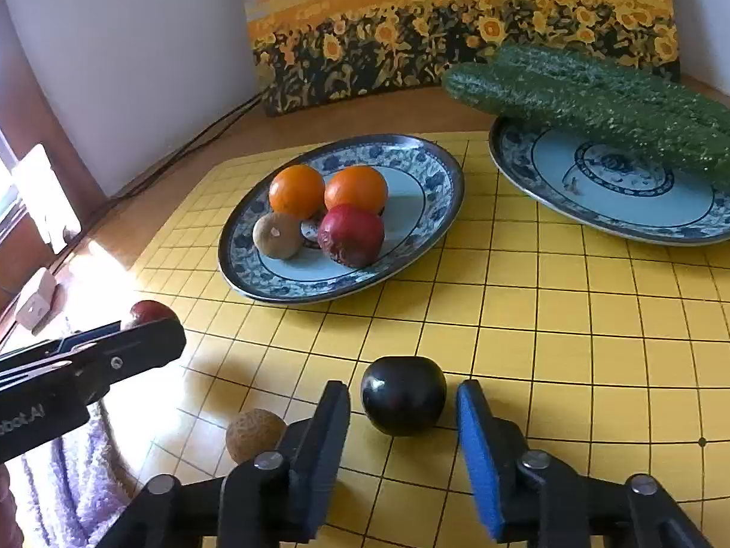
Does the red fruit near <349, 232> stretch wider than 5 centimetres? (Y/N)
N
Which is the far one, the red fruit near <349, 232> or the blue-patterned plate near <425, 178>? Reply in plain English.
Of the red fruit near <349, 232> and the blue-patterned plate near <425, 178>, the one sitting further away is the blue-patterned plate.
